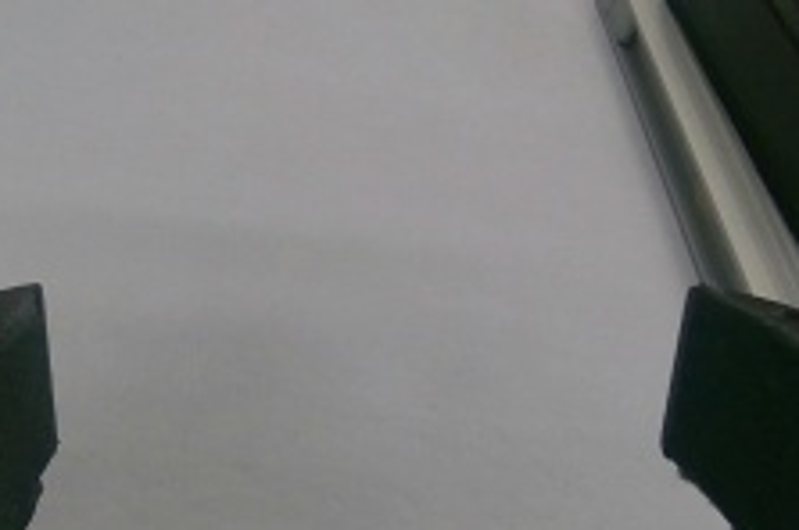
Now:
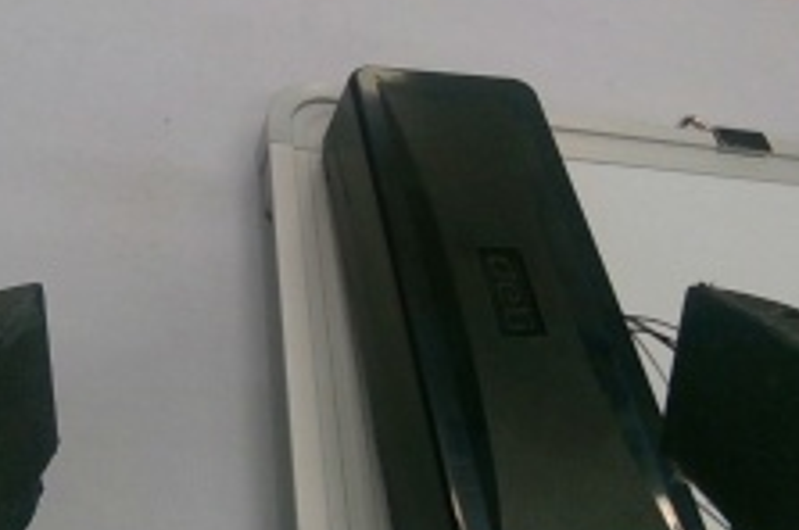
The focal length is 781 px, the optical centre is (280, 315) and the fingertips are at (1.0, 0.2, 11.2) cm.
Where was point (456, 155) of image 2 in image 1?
out of view
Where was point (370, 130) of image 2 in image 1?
out of view
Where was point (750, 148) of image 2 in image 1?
out of view
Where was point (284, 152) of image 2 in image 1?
out of view
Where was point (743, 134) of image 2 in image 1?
out of view
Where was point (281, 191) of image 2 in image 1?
[642, 14]
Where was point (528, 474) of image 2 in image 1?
out of view
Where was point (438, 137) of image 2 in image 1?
out of view
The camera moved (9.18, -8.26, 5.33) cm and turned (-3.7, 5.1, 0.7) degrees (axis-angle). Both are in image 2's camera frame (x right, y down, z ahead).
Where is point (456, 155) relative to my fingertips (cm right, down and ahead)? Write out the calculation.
In image 1: out of view, so can't triangulate
Estimated depth ≈ 17.8 cm
Right of the camera = (x − centre x) × depth / focal length = (456 − 280) × 17.8 / 781 = 4.0 cm
Down from the camera = (y − centre y) × depth / focal length = (155 − 315) × 17.8 / 781 = -3.6 cm
From the fingertips = (right, down, depth) − fingertips = (4.0, -3.6, 17.8) − (1.0, 0.2, 11.2) = (3.0, -3.8, 6.6) cm
Between the fingers? no
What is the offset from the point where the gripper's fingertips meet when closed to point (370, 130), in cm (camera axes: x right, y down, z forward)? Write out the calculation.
In image 1: out of view, so can't triangulate
Estimated depth ≈ 17.8 cm
Right of the camera = (x − centre x) × depth / focal length = (370 − 280) × 17.8 / 781 = 2.1 cm
Down from the camera = (y − centre y) × depth / focal length = (130 − 315) × 17.8 / 781 = -4.2 cm
From the fingertips = (right, down, depth) − fingertips = (2.1, -4.2, 17.8) − (1.0, 0.2, 11.2) = (1.1, -4.4, 6.6) cm
Between the fingers? no
